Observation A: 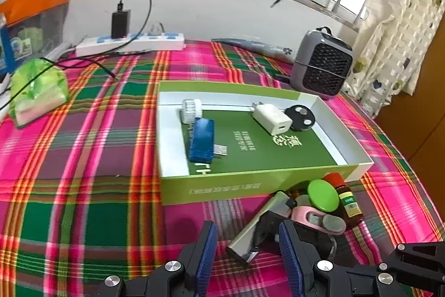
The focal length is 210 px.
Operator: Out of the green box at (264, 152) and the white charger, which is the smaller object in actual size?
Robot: The white charger
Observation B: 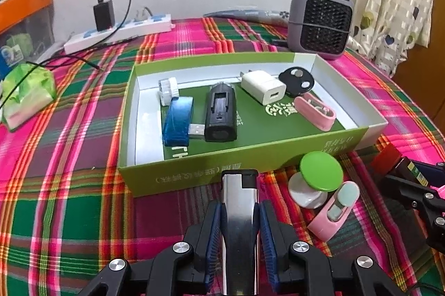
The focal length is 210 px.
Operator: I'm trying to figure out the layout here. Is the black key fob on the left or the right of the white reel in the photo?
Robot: Right
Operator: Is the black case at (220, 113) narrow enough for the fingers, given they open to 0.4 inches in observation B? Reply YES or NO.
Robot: NO
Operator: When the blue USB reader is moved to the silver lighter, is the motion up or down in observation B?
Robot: Down
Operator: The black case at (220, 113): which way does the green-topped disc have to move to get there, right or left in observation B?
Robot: Left
